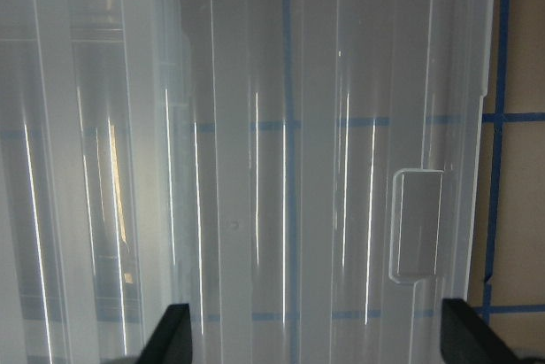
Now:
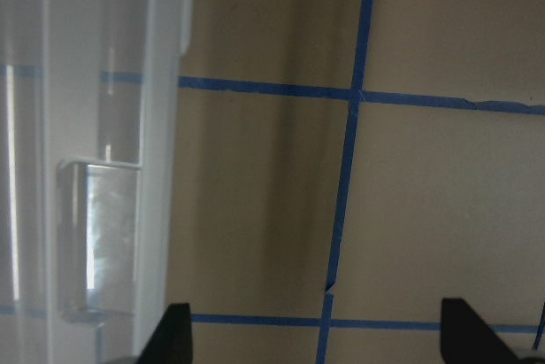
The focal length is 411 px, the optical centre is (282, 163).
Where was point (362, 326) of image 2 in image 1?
[517, 311]
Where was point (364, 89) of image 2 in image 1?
[505, 112]
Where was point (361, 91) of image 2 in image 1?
[503, 114]
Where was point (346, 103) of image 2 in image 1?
[492, 124]
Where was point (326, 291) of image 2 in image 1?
[486, 282]
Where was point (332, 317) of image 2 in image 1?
[491, 304]
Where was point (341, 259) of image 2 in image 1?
[496, 253]
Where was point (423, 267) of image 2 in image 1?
out of view
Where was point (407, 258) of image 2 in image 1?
out of view
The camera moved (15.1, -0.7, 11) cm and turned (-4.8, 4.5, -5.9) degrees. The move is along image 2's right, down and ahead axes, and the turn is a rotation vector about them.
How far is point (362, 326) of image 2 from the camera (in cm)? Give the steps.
Match in image 1: (517, 311)
Lens distortion: small
Corrected for the turn = (517, 311) rotated by (4.8, -4.5, 5.9) degrees = (457, 288)
Shift in x = 457 - 362 = 95 px
Pixels from centre = 457 - 282 = 175 px
Depth = (focal length * move right - pixels from centre * move ahead) / shift = (411 * 15.1 - 175 * 11) / 95 = (6206.1 - 1925) / 95 = 4281.1 / 95 = 45.1 cm
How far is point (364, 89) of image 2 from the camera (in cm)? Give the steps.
Match in image 1: (505, 112)
Lens distortion: small
Corrected for the turn = (505, 112) rotated by (4.8, -4.5, 5.9) degrees = (473, 100)
Shift in x = 473 - 364 = 109 px
Pixels from centre = 473 - 282 = 191 px
Depth = (focal length * move right - pixels from centre * move ahead) / shift = (411 * 15.1 - 191 * 11) / 109 = (6206.1 - 2101) / 109 = 4105.1 / 109 = 37.7 cm
